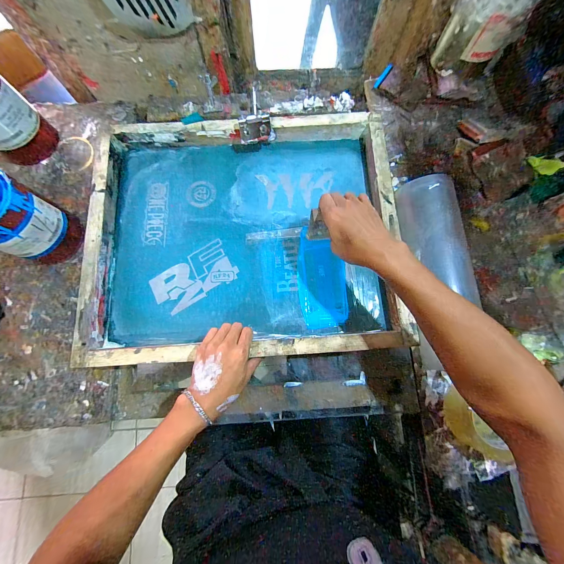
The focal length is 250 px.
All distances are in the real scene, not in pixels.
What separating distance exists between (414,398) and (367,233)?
306mm

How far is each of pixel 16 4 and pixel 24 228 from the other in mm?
427

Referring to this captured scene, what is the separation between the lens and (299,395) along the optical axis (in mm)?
432

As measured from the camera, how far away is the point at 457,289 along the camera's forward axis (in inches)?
15.50

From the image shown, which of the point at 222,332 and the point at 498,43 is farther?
the point at 498,43

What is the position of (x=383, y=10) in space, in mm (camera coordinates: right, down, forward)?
(225, -600, 554)

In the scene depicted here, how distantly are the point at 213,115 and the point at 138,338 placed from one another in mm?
444

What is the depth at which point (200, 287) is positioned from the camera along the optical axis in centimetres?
45.7

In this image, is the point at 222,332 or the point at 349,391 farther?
the point at 349,391

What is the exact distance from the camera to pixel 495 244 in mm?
489

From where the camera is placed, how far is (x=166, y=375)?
1.428 feet

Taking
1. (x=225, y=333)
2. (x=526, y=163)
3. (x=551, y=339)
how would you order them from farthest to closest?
(x=526, y=163), (x=551, y=339), (x=225, y=333)

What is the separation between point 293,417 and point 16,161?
0.735 m

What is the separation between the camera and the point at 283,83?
695 millimetres

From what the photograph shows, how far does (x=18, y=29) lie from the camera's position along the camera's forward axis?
483 mm

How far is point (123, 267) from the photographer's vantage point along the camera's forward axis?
46.5cm

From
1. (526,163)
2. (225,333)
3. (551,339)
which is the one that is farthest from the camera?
(526,163)

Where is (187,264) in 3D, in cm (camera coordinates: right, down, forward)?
(-17.6, -3.2, 46.7)

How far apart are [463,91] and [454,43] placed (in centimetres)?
8.5

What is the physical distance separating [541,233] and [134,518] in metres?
0.754

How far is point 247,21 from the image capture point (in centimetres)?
56.0

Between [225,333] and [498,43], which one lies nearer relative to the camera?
[225,333]

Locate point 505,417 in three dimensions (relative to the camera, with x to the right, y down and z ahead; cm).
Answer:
(21.6, 13.1, 24.2)
